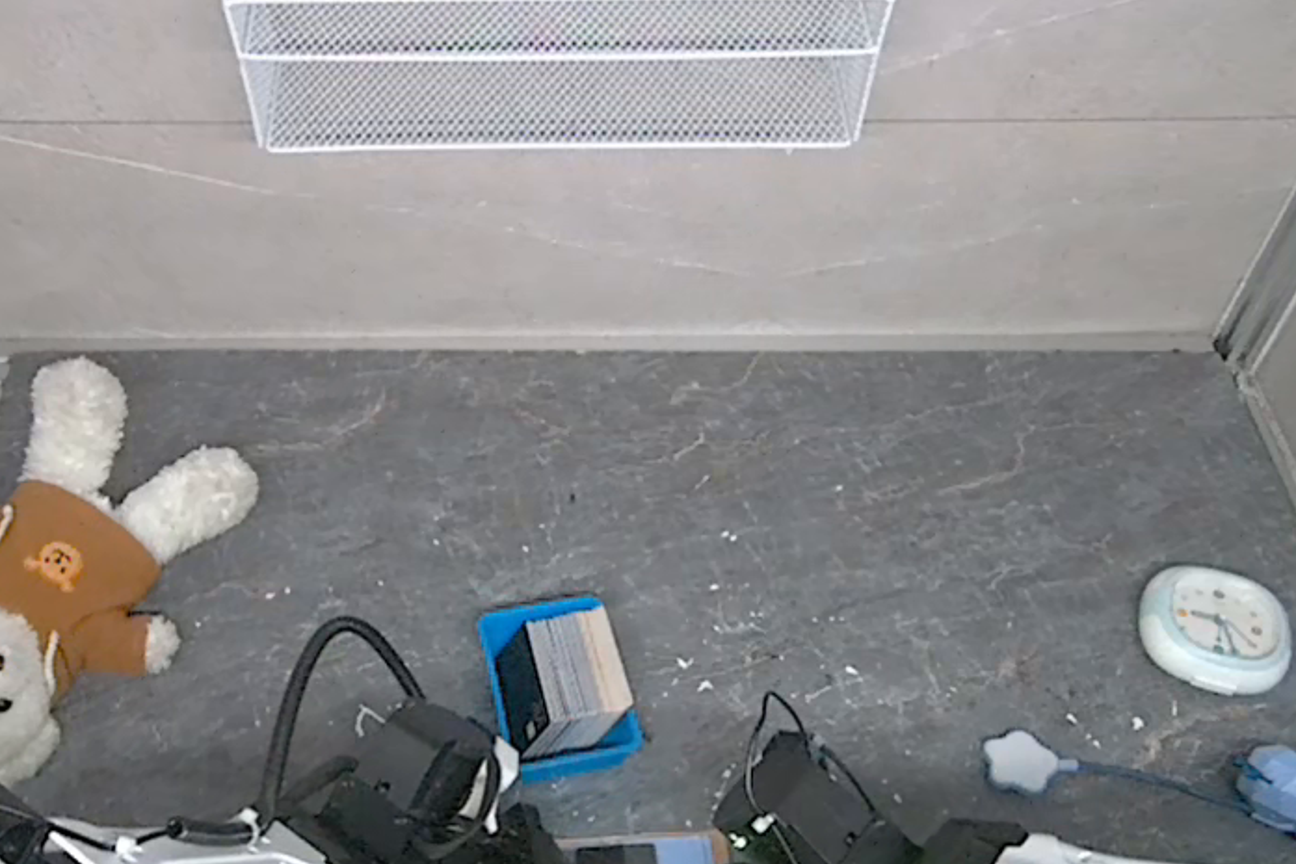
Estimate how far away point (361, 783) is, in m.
0.740
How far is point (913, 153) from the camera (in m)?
1.109
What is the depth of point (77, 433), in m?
1.030
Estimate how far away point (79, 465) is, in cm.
103.8
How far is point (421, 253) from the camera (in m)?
1.186
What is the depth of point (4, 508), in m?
0.994
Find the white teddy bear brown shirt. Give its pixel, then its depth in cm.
(45, 576), 97.4 cm
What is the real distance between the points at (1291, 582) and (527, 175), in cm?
69.7
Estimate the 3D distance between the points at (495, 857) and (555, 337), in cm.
56.5
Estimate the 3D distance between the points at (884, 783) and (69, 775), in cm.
58.1
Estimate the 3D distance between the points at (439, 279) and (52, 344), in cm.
36.9
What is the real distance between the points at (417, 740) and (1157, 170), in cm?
80.4
